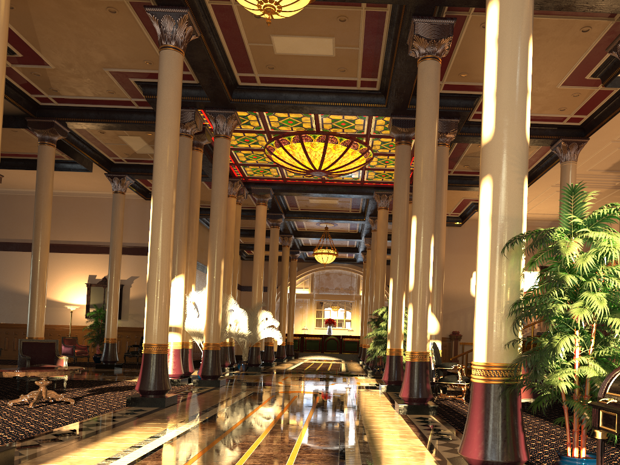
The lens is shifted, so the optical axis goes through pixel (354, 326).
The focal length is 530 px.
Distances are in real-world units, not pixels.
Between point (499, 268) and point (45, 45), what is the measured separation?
32.5 feet

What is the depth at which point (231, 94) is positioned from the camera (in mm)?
10764

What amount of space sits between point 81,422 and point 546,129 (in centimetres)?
1129

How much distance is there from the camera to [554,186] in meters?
17.2

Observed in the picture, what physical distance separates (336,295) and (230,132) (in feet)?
71.8

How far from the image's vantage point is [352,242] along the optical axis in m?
27.4

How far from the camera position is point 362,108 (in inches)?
432

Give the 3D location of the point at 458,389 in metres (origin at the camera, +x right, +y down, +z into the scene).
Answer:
(2.51, 1.47, 12.24)

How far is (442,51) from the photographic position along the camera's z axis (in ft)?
26.4

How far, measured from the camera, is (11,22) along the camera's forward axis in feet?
28.8

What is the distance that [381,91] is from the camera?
10732mm

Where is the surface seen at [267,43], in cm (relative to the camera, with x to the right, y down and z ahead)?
(-153, -494, 921)

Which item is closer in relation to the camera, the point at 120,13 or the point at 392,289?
the point at 120,13

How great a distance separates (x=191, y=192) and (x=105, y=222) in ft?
30.6

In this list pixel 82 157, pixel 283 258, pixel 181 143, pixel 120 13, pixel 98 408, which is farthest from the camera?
pixel 283 258

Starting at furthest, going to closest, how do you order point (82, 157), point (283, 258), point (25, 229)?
point (283, 258)
point (25, 229)
point (82, 157)

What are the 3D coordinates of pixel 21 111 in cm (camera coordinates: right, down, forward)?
(-797, -515, 1261)

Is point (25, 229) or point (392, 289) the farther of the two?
point (25, 229)

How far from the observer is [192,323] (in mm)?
11691

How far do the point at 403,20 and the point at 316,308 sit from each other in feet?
84.0

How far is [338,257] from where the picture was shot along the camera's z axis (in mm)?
32371

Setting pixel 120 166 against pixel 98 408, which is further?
pixel 120 166

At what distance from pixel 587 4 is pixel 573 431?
6.81 meters
